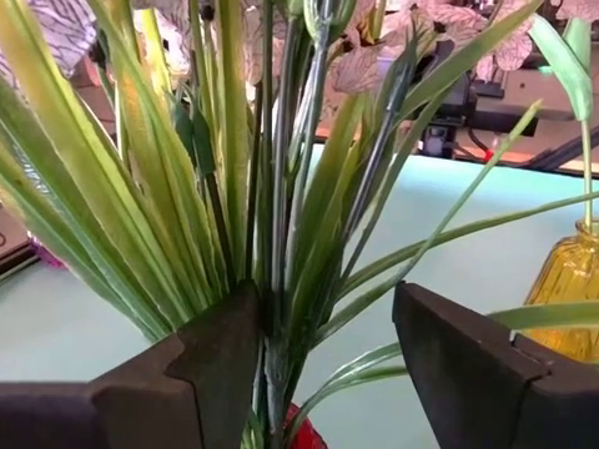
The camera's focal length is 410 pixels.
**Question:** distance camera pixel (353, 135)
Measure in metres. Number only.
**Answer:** 0.098

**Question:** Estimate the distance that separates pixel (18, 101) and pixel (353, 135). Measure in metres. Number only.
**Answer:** 0.069

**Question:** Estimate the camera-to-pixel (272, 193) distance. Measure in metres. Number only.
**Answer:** 0.096

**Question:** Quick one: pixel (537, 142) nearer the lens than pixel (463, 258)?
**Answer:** No

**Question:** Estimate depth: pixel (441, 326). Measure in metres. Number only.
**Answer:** 0.081

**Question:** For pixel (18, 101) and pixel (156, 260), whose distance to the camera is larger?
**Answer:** pixel (156, 260)

